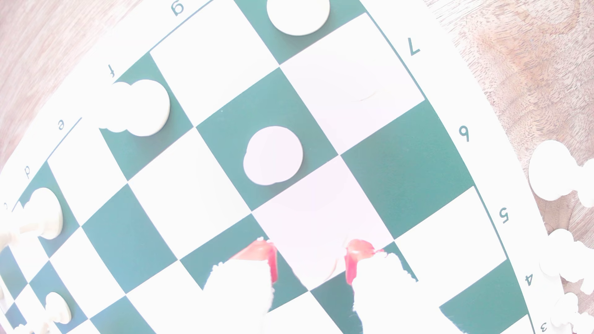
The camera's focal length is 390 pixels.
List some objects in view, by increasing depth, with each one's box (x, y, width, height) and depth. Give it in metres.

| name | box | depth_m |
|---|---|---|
| white chess piece | [94, 80, 76, 56] | 0.120 |
| white chess piece | [528, 140, 66, 68] | 0.124 |
| white chess piece | [540, 229, 54, 65] | 0.124 |
| white chess piece | [0, 188, 63, 62] | 0.129 |
| white chess piece | [243, 126, 60, 59] | 0.131 |
| green and white chessboard | [0, 0, 570, 334] | 0.133 |
| white chess piece | [14, 292, 58, 42] | 0.144 |

